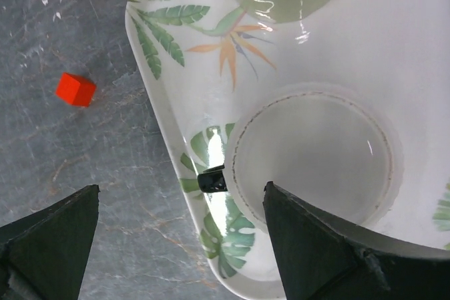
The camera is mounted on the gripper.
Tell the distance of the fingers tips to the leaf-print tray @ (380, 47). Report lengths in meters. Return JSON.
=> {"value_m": 0.181}
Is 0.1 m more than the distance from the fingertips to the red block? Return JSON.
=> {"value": false}
